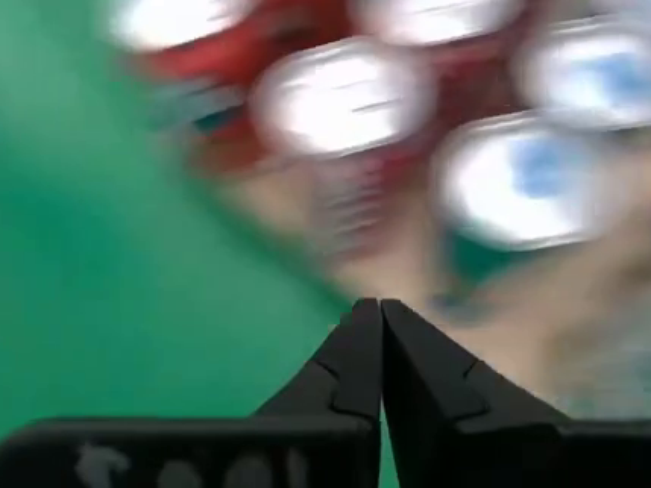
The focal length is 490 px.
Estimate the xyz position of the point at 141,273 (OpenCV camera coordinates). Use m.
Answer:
(-0.128, 0.021, 0.348)

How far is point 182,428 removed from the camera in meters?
0.036

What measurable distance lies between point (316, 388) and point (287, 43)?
22.5 centimetres

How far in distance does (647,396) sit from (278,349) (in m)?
0.210

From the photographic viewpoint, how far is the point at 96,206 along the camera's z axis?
1.216ft

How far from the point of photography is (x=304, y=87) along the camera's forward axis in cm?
19.3

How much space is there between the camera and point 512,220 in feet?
0.523

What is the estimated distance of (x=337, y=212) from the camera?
0.219 metres

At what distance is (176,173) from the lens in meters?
0.378

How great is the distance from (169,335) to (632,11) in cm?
30.4

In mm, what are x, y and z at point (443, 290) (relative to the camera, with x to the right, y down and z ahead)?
(68, 26, 282)

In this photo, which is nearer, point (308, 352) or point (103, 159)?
point (308, 352)

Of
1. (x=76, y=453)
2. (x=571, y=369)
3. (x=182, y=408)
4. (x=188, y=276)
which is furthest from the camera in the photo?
(x=188, y=276)

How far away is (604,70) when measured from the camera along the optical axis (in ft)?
0.581

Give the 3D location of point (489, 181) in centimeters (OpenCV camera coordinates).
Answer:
(5.5, -2.1, 16.4)

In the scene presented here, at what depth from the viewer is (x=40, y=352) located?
0.331 metres

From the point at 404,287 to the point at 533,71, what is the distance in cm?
14.1

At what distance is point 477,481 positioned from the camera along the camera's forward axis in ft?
0.174

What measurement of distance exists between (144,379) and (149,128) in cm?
19.6

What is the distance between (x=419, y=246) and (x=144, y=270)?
192 mm

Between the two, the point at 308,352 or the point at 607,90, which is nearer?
the point at 607,90

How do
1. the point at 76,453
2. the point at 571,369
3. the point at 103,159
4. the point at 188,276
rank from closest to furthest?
1. the point at 76,453
2. the point at 571,369
3. the point at 188,276
4. the point at 103,159

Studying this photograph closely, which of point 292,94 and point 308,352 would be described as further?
point 308,352
